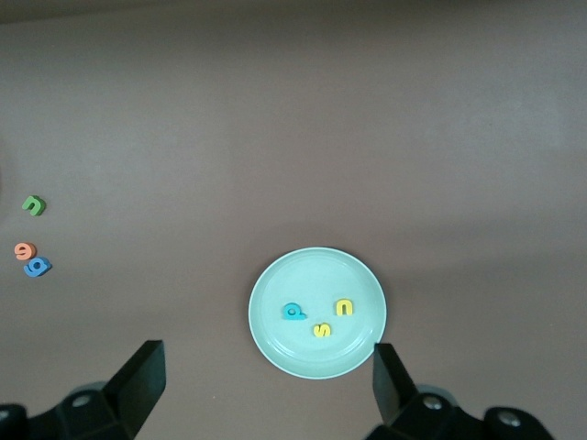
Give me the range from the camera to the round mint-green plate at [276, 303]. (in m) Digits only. 0.527
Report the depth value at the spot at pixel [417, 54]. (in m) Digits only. 0.493
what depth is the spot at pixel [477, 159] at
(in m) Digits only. 0.506
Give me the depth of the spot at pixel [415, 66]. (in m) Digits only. 0.494
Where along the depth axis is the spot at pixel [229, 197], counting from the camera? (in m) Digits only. 0.518
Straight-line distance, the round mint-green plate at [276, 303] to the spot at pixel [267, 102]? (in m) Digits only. 0.293
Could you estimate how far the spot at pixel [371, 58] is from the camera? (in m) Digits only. 0.494
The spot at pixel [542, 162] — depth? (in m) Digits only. 0.504
